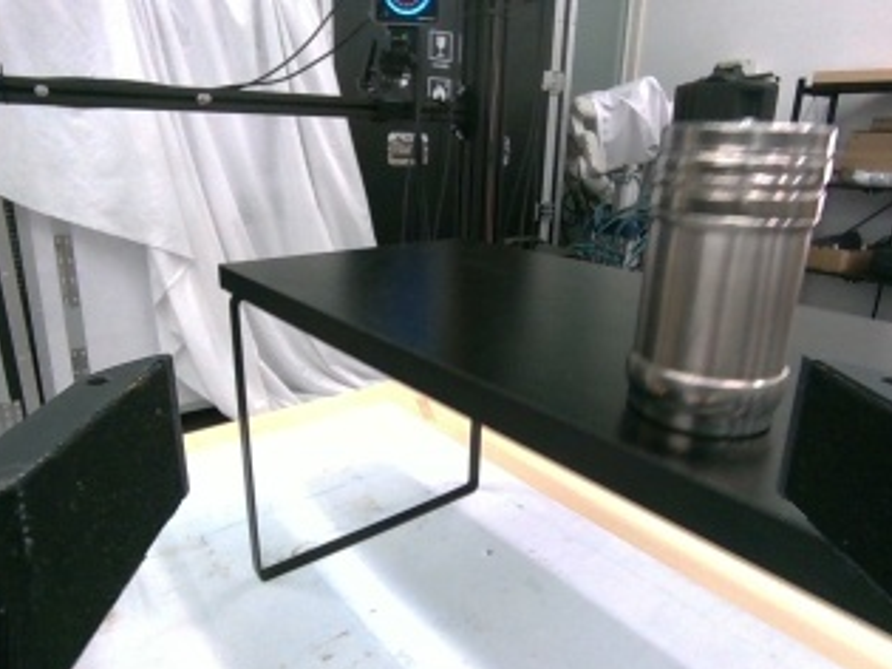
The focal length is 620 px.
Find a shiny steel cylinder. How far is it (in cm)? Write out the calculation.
Position in the image: (743, 171)
Edge pixels: (706, 431), (750, 123)
Size in the image = √((750 − 706)² + (431 − 123)²) = 311 px
Real size ≈ 7.6 cm
Depth = focal length × real size / size in the image = 620 × 7.6 / 311 = 15.2 cm
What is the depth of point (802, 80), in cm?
263.1
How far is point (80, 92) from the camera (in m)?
1.01
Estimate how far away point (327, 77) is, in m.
1.93
